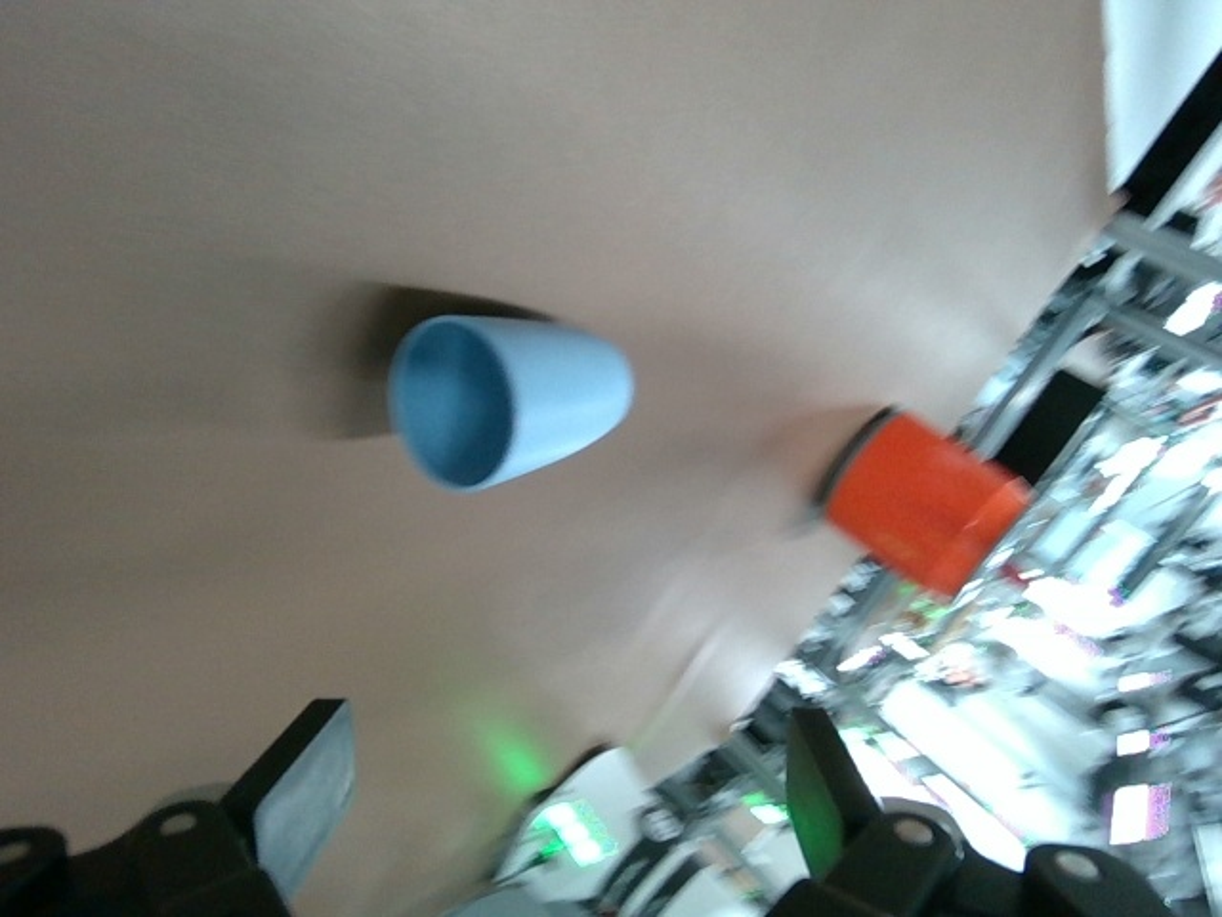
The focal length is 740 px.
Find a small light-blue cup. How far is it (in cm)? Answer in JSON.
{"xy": [455, 392], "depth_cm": 34.2}
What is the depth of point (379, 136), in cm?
26.6
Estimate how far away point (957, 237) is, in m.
0.764
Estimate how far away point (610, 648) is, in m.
0.737
